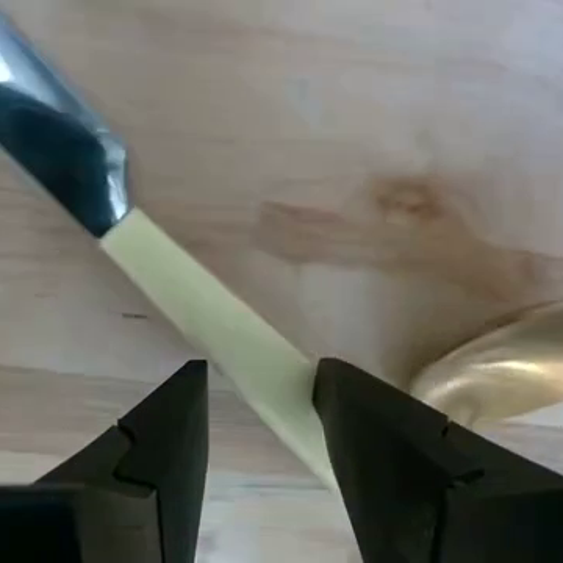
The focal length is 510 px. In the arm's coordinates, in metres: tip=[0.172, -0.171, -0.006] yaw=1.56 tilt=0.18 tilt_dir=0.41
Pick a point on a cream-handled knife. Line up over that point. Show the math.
Cream-handled knife: at (218, 327)
Where the gripper would land: (260, 374)
Gap right in the picture ≈ -0.009 m
Gap up in the picture ≈ 0.013 m
Picture right, in the arm's axes = (cos(yaw), sin(yaw)) = (cos(1.56), sin(1.56)) = (0.011, 1.000)
Picture up, in the arm's axes = (-sin(yaw), cos(yaw)) = (-1.000, 0.011)
Move = gap right × picture right + gap up × picture up = -0.009 × (0.011, 1.000) + 0.013 × (-1.000, 0.011) = (-0.013, -0.009) m
New position = tip + move = (0.172, -0.171) + (-0.013, -0.009) = (0.159, -0.180) m
Length of the move = √((-0.013)² + (-0.009)²) = 0.016 m
Lined up already (within 0.02 m)? 0.016 < 0.02, so yes
